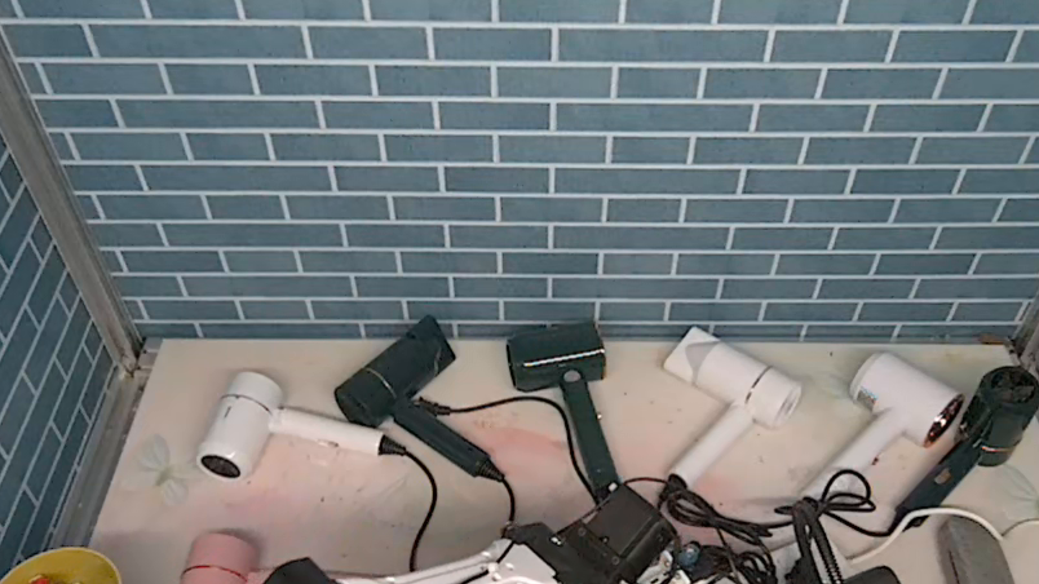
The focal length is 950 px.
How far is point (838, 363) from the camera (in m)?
1.22
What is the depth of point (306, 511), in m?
1.07
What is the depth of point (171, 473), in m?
1.10
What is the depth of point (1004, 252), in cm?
117.4
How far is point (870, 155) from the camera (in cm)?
105.5
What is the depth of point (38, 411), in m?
1.06
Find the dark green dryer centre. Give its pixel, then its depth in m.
(570, 355), 1.141 m
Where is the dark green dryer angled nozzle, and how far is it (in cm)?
(384, 389), 111.5 cm
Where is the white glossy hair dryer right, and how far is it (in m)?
(900, 398), 1.125 m
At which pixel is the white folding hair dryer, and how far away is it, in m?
(756, 393), 1.113 m
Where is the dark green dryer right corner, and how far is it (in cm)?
(991, 425), 106.8 cm
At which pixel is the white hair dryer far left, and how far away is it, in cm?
(252, 410), 109.3 cm
